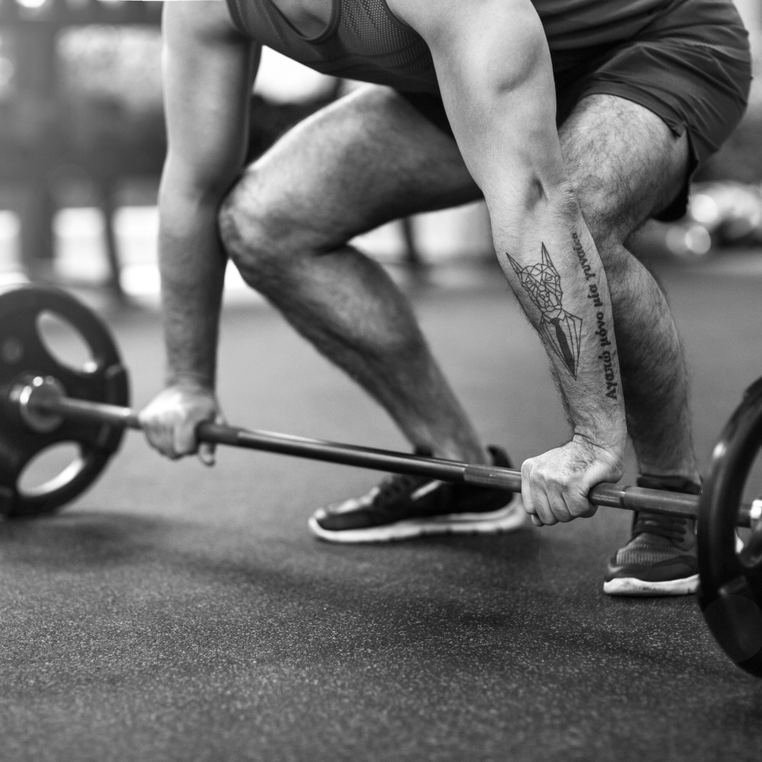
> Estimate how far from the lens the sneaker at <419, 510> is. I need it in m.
2.13 m from the camera.
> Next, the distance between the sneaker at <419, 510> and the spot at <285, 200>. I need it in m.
Just about 0.46 m.
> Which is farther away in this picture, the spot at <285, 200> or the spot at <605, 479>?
The spot at <285, 200>, by depth.
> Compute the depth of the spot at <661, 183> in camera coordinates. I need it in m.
Approximately 1.83 m.
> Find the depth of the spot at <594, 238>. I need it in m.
Close to 1.76 m.
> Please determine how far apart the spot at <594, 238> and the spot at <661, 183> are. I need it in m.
I'd say 0.13 m.
